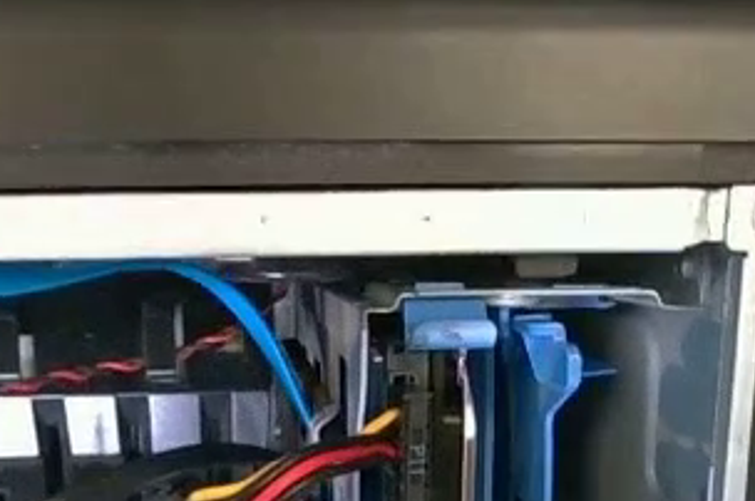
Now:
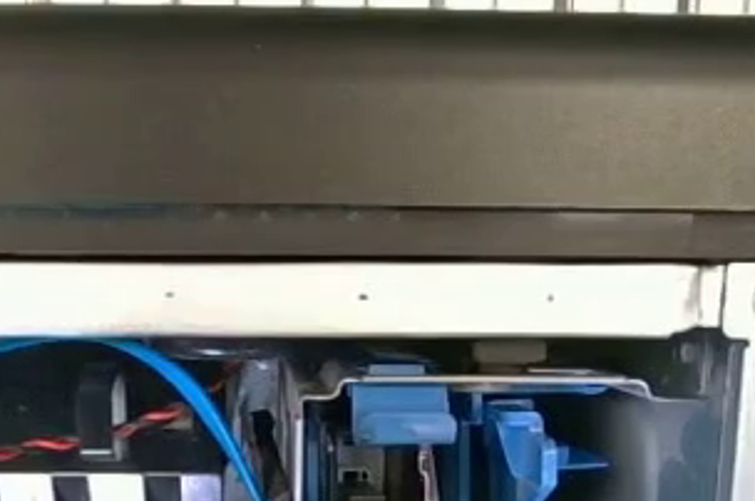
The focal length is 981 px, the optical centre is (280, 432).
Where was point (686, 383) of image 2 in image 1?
[687, 295]
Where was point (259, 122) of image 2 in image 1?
[338, 69]
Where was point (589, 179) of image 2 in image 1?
[616, 116]
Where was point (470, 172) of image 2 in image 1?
[517, 110]
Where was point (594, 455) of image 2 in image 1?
[603, 363]
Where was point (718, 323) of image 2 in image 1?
[723, 238]
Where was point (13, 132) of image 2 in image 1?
[126, 79]
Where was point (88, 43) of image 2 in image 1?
[187, 0]
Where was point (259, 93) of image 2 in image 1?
[338, 43]
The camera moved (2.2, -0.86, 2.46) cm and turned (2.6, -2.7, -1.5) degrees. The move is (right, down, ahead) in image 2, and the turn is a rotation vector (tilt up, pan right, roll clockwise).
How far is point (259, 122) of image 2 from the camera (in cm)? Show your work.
Match in image 1: (338, 69)
Lens distortion: small
With the camera's turn undone = (338, 69) rotated by (-2.6, 2.7, 1.5) degrees = (392, 120)
Parallax in x = 392 − 259 = 133 px
Pixels from centre = 392 − 280 = 112 px
Depth = (focal length × move right − pixels from centre × move ahead) / parallax = (981 × 2.2 − 112 × 2.46) / 133 = (2158.2 − 275.52) / 133 = 1882.68 / 133 = 14.2 cm
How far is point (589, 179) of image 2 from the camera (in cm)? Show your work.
Match in image 1: (616, 116)
Lens distortion: small
With the camera's turn undone = (616, 116) rotated by (-2.6, 2.7, 1.5) degrees = (671, 169)
Parallax in x = 671 − 589 = 82 px
Pixels from centre = 671 − 280 = 391 px
Depth = (focal length × move right − pixels from centre × move ahead) / parallax = (981 × 2.2 − 391 × 2.46) / 82 = (2158.2 − 961.86) / 82 = 1196.34 / 82 = 14.6 cm
